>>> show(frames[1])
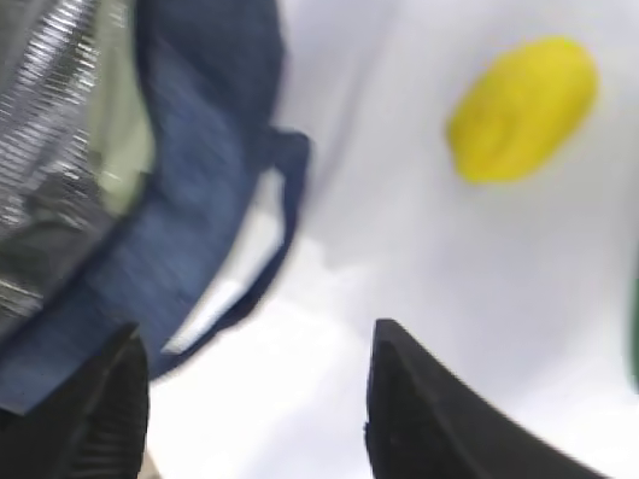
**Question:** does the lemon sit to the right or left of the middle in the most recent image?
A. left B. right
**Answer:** B

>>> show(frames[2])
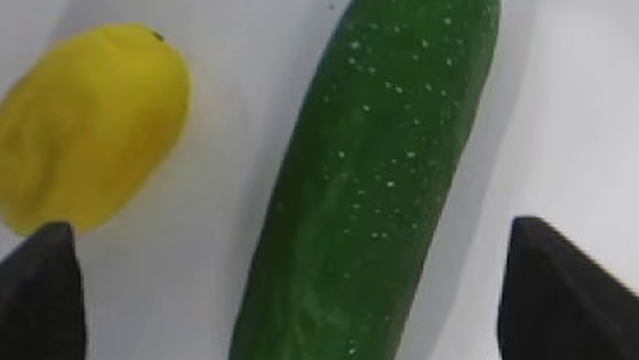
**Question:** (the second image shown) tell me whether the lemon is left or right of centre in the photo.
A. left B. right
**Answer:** A

